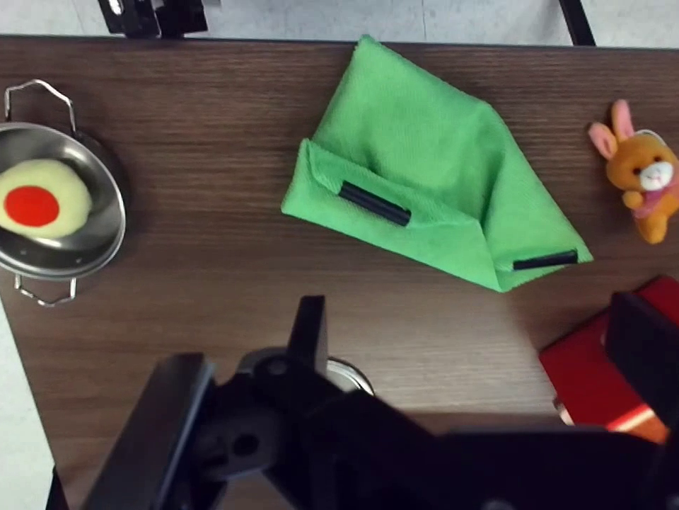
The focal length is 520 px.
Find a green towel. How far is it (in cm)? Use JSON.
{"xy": [424, 162], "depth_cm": 32.8}
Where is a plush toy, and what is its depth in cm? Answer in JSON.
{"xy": [658, 176], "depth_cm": 30.1}
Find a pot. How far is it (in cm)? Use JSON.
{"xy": [35, 198], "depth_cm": 32.2}
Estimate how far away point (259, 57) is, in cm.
31.1
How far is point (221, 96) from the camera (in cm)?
32.0
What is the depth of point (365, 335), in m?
0.405
